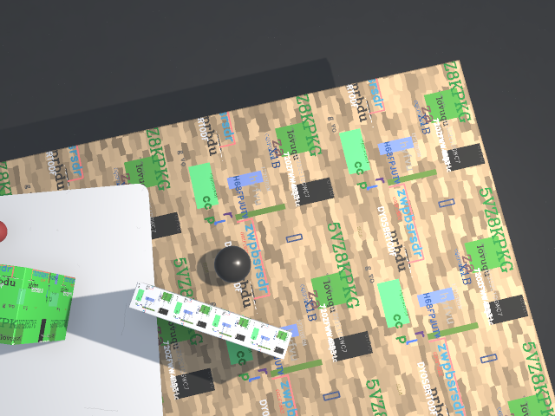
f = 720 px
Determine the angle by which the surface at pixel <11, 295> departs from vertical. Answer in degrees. ~90°
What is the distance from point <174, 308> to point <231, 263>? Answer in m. ~0.12 meters
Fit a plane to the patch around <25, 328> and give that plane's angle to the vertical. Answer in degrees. ~0°
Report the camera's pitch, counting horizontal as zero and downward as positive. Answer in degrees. ~81°
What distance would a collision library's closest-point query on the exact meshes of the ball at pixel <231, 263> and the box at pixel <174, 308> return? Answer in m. ~0.04 meters
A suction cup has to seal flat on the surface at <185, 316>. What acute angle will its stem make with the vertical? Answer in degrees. ~0°
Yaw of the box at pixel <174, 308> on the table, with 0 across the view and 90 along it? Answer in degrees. ~18°
